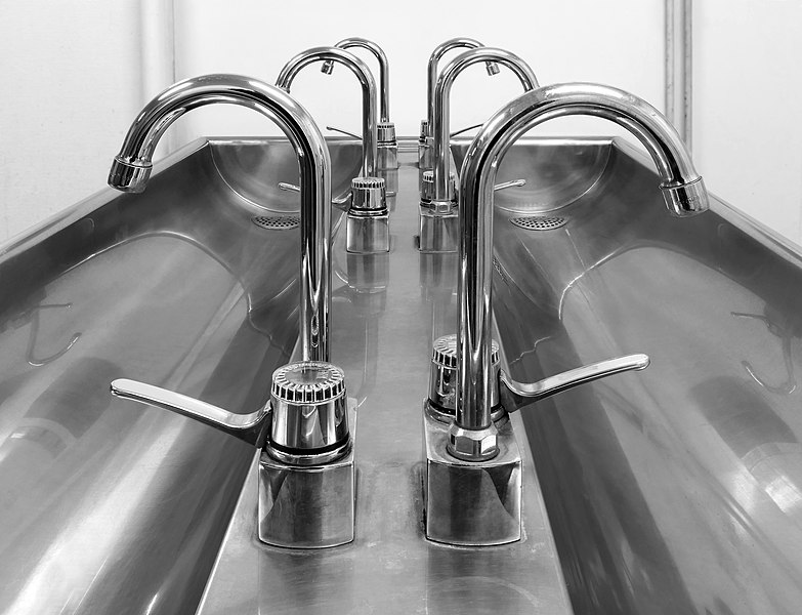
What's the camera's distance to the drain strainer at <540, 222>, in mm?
Roughly 2192 mm from the viewpoint.
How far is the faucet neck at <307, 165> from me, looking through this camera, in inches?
That's 38.0 in.
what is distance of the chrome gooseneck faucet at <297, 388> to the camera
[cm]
Maybe 90.5 cm.
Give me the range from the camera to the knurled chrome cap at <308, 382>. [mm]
Depth: 916 mm.
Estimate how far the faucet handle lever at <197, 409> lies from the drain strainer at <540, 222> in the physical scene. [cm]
Best guess: 134.9 cm.
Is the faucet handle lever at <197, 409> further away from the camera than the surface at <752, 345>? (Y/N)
N.
